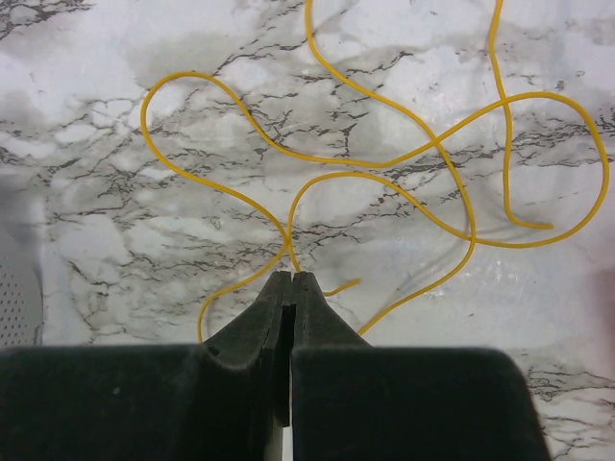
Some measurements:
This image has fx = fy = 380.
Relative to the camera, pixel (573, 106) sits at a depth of 0.154 m.
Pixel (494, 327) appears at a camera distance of 0.181 m.
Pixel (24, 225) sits 0.213 m from the camera.
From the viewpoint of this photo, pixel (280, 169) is 0.181 m away.
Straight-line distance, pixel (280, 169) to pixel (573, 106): 0.128 m.
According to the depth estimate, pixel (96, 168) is 0.197 m from the camera.
